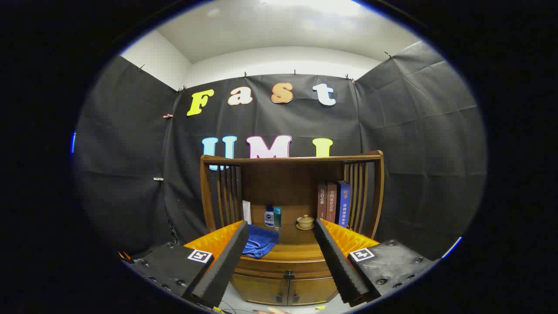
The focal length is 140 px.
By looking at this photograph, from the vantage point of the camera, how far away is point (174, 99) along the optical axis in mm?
1072

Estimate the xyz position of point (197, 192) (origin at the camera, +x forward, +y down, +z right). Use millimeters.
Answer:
(1038, 285, -725)

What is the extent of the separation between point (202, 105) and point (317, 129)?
1090mm

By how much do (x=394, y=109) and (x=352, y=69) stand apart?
876mm

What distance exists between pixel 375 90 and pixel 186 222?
2.230 meters

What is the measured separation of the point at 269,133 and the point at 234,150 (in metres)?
0.309

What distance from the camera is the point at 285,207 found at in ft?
2.289

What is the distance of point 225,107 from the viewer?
1.104 m

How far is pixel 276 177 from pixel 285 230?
0.309m

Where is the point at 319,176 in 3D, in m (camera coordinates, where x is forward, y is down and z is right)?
(0.693, 0.080, 0.186)

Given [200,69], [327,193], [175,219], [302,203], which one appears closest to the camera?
[327,193]

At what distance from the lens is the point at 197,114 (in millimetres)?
1091

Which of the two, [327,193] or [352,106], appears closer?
[327,193]

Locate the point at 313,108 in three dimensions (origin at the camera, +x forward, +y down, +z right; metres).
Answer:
(1.085, -0.513, 0.254)

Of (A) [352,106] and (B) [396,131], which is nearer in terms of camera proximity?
(B) [396,131]

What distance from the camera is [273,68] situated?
1169 mm

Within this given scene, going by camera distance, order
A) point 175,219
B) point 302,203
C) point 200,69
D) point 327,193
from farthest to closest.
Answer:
point 200,69 > point 175,219 > point 302,203 > point 327,193

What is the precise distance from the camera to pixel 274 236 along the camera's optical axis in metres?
0.478

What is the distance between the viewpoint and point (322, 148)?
104.9cm

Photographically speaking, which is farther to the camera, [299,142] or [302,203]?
[299,142]

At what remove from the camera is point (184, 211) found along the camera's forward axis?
3.387ft

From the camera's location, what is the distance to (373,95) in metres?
0.932

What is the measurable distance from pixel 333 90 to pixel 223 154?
3.834ft
